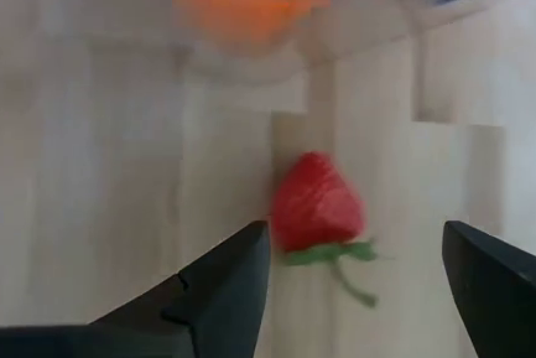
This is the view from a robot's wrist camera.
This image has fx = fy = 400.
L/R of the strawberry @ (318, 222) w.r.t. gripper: left
